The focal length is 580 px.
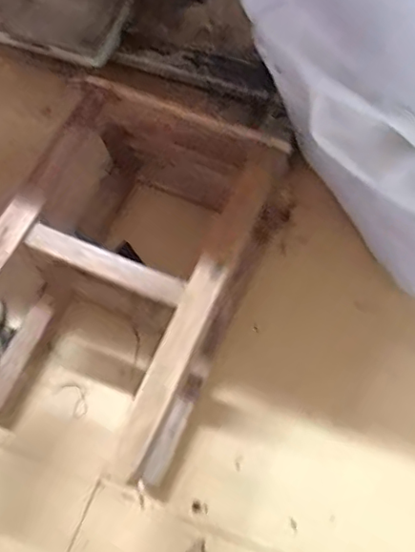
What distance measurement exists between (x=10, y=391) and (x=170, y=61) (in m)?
0.59

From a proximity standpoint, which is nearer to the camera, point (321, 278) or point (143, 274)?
point (143, 274)

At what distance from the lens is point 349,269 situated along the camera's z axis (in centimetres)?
84.5

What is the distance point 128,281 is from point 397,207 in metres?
0.33

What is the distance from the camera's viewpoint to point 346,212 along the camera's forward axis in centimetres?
82.2

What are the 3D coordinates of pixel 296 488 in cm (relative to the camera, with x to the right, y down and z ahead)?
(11.8, 27.6, 77.1)

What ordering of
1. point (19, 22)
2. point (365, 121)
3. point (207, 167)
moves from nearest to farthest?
point (365, 121)
point (207, 167)
point (19, 22)

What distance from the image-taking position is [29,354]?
0.86m

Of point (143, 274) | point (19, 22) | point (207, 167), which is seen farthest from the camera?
point (19, 22)

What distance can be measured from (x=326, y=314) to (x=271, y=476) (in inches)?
9.82

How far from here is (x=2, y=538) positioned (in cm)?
80.3

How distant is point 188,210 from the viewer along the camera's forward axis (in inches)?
35.45

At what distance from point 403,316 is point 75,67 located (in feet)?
2.23

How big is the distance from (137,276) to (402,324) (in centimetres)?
39.8

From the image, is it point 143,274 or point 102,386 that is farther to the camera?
point 102,386

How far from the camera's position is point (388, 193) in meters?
0.65

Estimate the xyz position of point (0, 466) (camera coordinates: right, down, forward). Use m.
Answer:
(-0.274, 0.254, 0.831)

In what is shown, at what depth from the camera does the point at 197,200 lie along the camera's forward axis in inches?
34.46

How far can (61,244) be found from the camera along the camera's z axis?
701 millimetres

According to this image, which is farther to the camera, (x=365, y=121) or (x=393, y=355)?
(x=393, y=355)

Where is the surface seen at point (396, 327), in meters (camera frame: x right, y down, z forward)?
(0.277, 0.074, 0.835)

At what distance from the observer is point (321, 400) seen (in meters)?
0.92

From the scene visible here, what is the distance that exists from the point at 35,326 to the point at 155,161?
0.30 meters
